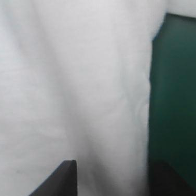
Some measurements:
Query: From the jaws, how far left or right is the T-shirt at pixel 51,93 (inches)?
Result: For the T-shirt at pixel 51,93: 1.3 in left.
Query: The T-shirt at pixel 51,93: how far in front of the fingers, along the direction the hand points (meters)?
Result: Close to 0.021 m.
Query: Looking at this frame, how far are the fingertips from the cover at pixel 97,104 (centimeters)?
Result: Around 3.7 cm to the cover at pixel 97,104.
